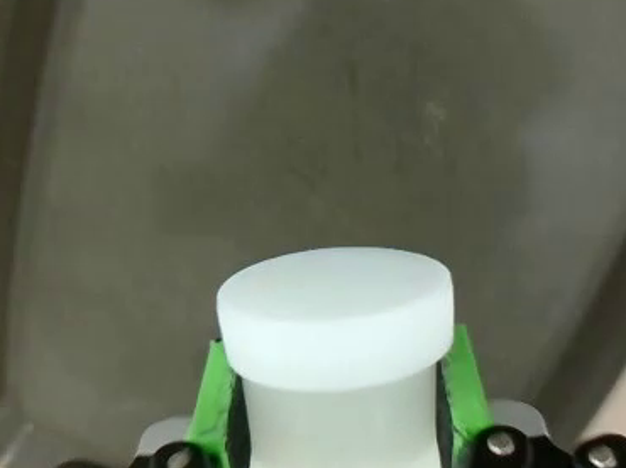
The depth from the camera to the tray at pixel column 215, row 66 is twenty-three centimetres.
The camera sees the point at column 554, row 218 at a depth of twenty-four centimetres.
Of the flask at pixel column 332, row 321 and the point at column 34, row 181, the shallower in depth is the flask at pixel column 332, row 321.
